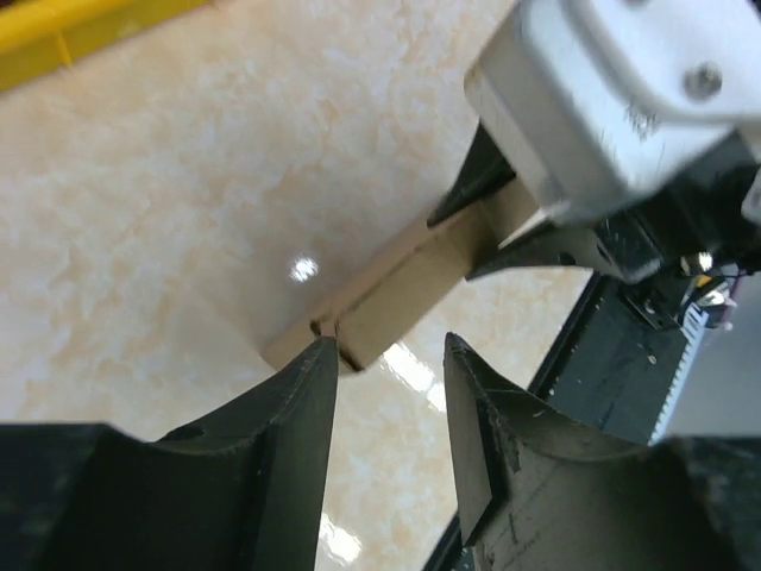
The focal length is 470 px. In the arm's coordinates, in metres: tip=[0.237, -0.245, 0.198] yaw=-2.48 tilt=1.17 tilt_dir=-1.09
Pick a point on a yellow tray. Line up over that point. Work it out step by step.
Yellow tray: at (45, 35)
Going straight down, the gripper lands at: (288, 381)
Gap right in the picture ≈ -0.155 m
Gap up in the picture ≈ 0.183 m
Picture right, in the arm's axes = (cos(yaw), sin(yaw)) = (cos(-2.48), sin(-2.48)) = (-0.789, -0.614)
Picture up, in the arm's axes = (-sin(yaw), cos(yaw)) = (0.614, -0.789)
Move = gap right × picture right + gap up × picture up = -0.155 × (-0.789, -0.614) + 0.183 × (0.614, -0.789) = (0.235, -0.049) m
New position = tip + move = (0.237, -0.245) + (0.235, -0.049) = (0.472, -0.294) m
Length of the move = √(0.235² + (-0.049)²) = 0.240 m
Lined up already (within 0.02 m)? 0.240 ≥ 0.02, so no
